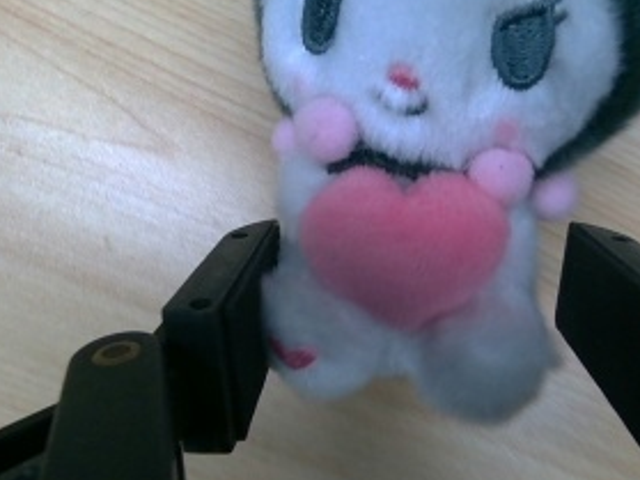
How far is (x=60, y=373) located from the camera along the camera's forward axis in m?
0.143

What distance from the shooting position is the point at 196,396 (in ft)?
0.241

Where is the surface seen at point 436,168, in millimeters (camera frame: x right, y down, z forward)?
(17, -10, 72)

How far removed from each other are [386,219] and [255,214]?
6.0 centimetres

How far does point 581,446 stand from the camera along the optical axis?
0.127 m

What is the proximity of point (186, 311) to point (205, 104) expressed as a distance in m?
0.066

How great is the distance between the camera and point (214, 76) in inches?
4.69

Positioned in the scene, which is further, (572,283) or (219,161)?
(219,161)

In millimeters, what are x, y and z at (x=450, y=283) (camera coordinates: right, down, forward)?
(19, 6, 72)

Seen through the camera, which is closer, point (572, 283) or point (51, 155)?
point (572, 283)

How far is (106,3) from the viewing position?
0.119 m

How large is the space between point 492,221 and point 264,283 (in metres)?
0.039

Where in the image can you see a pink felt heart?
[407,249]

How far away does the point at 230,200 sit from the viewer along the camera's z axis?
12.5 centimetres

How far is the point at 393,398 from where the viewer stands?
131mm

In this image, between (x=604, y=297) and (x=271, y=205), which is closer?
(x=604, y=297)

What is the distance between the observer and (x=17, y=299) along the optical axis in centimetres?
13.9
